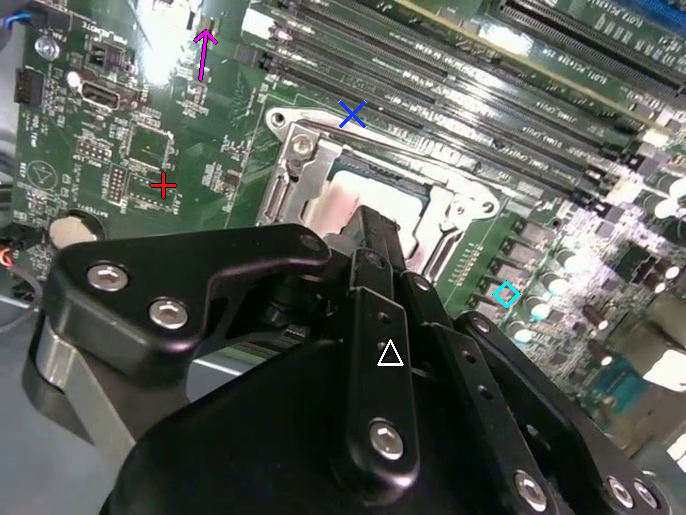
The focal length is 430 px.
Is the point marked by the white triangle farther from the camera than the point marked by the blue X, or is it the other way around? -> point marked by the blue X
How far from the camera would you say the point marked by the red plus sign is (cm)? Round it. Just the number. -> 18
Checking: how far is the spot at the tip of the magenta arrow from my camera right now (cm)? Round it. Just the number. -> 16
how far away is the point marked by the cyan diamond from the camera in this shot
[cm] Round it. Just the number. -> 20
